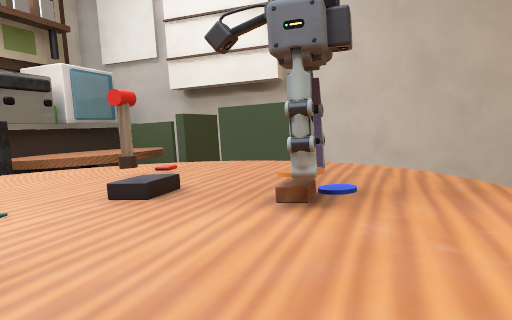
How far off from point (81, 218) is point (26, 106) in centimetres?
299.3

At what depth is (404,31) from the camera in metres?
3.460

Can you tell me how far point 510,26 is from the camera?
3206 mm

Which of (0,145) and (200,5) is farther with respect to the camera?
(200,5)

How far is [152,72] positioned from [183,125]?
2.487 metres

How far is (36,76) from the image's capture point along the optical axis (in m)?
2.949

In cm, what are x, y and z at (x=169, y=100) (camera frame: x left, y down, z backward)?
(100.0, -68.8, -426.8)

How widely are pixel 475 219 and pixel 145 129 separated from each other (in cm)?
325.3

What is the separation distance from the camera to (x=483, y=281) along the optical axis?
173mm

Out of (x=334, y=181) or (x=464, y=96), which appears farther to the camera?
(x=464, y=96)

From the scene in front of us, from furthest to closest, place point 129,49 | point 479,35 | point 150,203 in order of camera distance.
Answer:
point 129,49
point 479,35
point 150,203

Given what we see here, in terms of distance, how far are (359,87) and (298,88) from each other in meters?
3.504

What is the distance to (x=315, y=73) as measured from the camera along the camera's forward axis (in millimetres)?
3743

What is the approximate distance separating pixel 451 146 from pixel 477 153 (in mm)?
225

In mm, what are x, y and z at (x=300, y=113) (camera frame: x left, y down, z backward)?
(-39, -41, -327)

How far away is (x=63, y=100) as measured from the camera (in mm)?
3240

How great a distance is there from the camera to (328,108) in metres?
3.739

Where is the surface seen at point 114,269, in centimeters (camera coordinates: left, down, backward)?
(8.4, 6.5, -21.9)

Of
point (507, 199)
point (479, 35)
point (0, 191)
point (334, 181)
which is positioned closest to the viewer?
point (507, 199)

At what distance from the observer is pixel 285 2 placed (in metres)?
0.325

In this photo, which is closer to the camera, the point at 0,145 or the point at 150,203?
the point at 150,203

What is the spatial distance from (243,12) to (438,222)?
3.703 metres

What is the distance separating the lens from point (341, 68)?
144.18 inches
